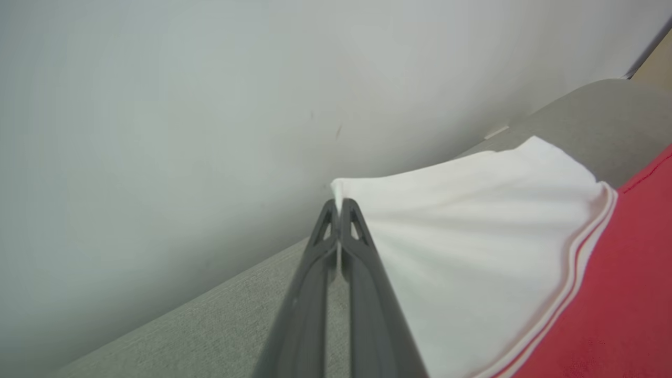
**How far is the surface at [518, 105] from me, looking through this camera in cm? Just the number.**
45.5

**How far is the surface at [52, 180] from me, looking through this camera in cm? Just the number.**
17.6

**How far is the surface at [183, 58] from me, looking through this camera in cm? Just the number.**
16.8

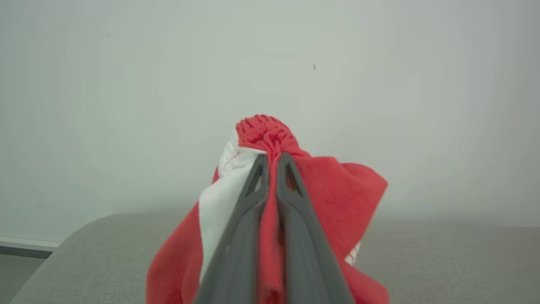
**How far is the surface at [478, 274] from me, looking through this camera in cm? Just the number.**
35.9

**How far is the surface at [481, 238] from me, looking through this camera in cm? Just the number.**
45.2

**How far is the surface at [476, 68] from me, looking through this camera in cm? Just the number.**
40.7

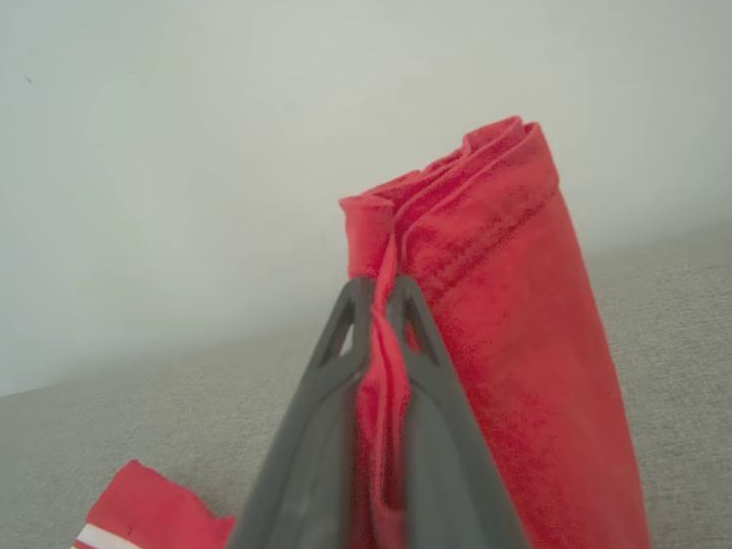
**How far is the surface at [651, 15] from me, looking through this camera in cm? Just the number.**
30.8

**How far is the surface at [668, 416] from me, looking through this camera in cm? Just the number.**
21.7

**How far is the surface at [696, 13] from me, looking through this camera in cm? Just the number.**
30.1

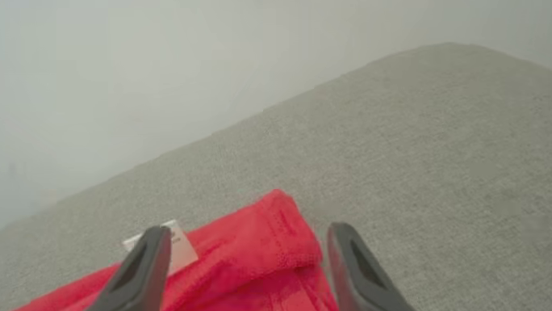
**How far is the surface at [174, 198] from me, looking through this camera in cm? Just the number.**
29.6

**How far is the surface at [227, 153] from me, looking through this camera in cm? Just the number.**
32.5

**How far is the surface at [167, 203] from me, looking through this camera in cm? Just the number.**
29.3

